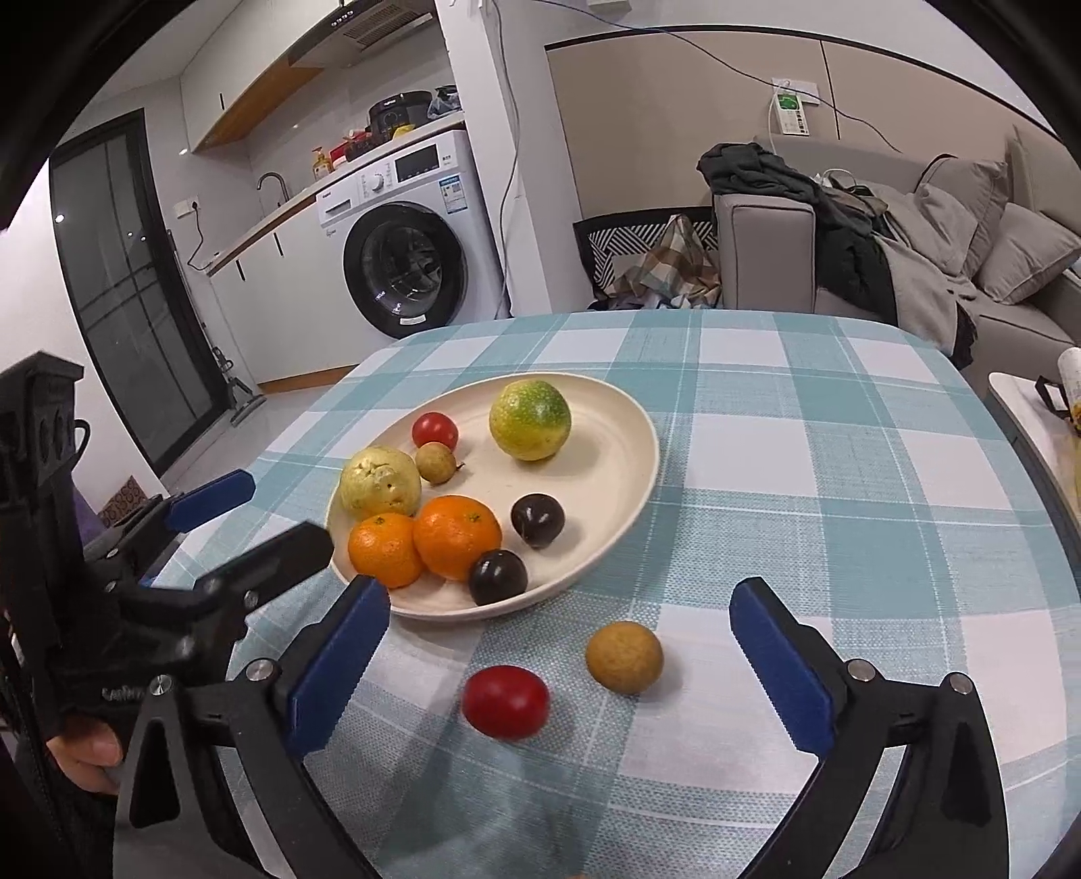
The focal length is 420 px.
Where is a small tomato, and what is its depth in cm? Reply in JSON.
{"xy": [434, 430], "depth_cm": 26.2}
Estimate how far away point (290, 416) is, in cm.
168.7
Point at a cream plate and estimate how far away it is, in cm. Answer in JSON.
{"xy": [636, 433], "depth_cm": 23.1}
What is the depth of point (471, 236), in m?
1.062
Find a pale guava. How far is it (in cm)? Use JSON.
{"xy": [380, 482], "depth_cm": 20.5}
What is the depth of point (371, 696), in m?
0.153
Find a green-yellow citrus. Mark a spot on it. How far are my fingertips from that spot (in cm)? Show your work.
Where the fingertips would meet: at (563, 582), depth ≈ 12.9 cm
Green-yellow citrus: at (529, 420), depth ≈ 22.3 cm
Forward = object depth - fingertip depth = 22.3 - 12.9 = 9.4 cm
Right of the fingertips ≈ -1.8 cm
Down from the fingertips ≈ -6.2 cm
Total distance = √(forward² + right² + down²) = √(9.4² + (-1.8)² + (-6.2)²) = 11.4 cm
